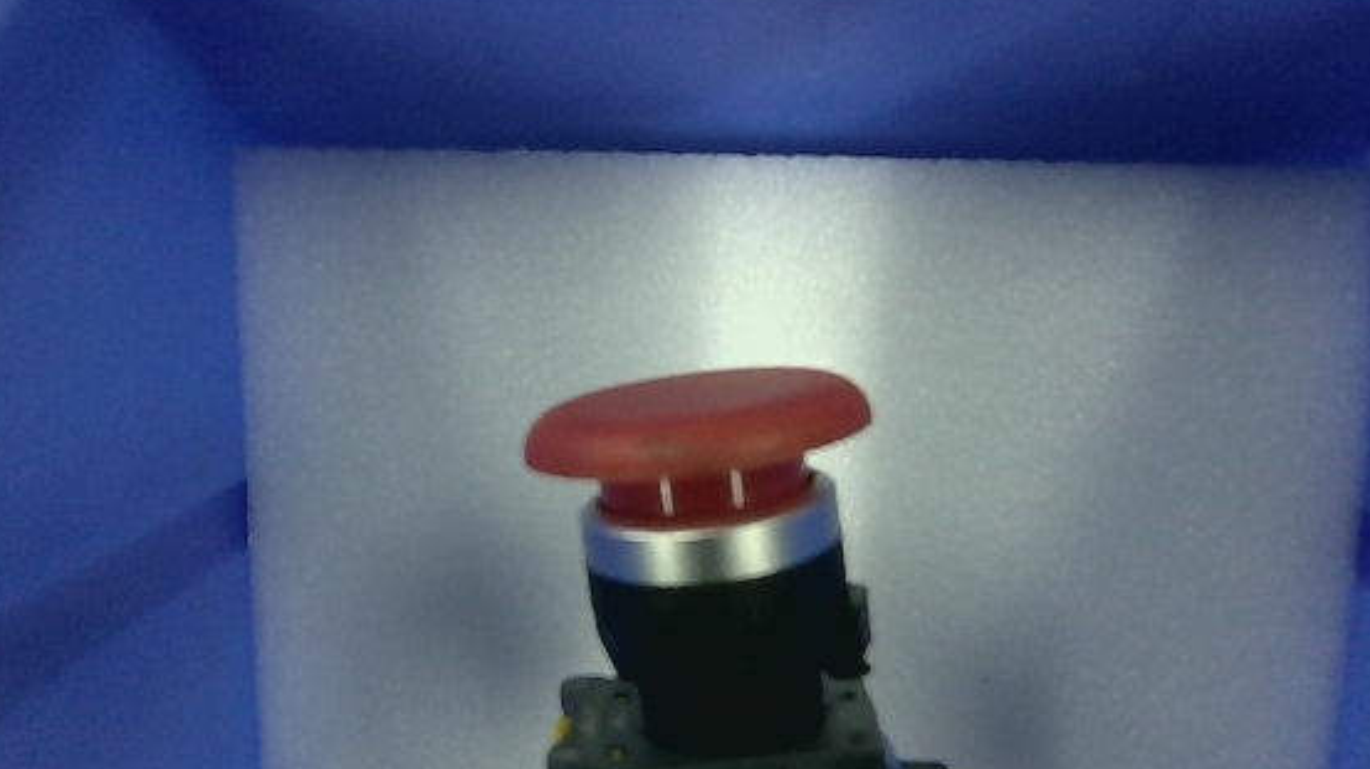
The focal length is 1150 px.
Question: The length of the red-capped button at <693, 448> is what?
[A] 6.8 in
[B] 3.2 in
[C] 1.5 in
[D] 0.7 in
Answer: C

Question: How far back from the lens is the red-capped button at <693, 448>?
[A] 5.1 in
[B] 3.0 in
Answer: A

